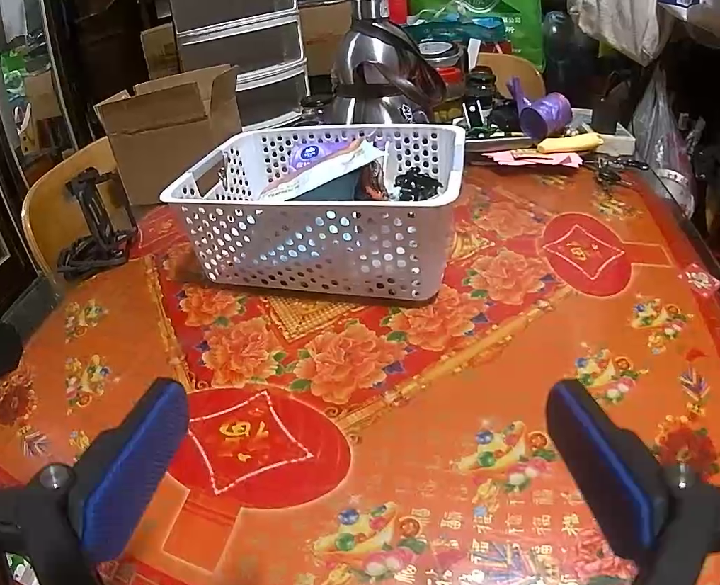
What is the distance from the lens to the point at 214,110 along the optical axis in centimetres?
59.6

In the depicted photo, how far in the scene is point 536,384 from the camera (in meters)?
0.343

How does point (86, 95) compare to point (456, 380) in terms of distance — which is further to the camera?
point (86, 95)

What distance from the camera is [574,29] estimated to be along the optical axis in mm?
967

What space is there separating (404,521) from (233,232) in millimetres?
303

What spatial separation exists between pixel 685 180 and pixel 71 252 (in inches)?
46.05

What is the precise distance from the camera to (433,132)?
49.7cm

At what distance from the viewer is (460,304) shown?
1.422ft

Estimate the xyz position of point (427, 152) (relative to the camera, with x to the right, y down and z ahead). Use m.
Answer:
(0.085, -0.174, 0.519)

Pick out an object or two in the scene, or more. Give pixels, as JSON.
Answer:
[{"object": "purple-labelled pouch", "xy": [311, 156]}]

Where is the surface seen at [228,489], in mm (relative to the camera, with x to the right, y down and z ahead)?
(-101, 153, 300)

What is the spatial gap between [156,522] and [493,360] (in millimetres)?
313

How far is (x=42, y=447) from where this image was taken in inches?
12.69

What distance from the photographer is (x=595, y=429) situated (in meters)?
0.085

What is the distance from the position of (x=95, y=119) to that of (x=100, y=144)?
37.1 cm

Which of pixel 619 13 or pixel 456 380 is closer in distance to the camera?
pixel 456 380

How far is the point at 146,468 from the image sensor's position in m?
0.087

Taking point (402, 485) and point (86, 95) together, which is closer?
point (402, 485)
